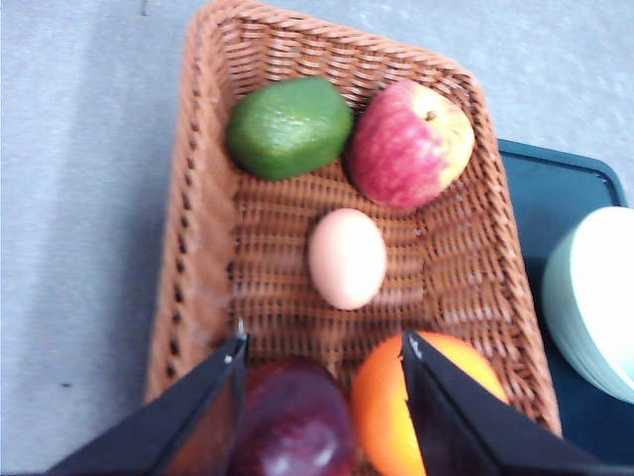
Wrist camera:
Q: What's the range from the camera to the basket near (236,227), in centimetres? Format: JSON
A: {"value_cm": 26.6}
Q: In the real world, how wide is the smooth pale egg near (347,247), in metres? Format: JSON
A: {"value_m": 0.043}
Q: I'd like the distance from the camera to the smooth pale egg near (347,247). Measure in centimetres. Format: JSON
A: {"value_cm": 24.6}
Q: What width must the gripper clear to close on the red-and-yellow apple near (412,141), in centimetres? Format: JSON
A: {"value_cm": 6.6}
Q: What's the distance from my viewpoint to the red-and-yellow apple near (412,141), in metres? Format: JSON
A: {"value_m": 0.251}
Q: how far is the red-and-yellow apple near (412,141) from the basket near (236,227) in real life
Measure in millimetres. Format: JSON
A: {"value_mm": 113}
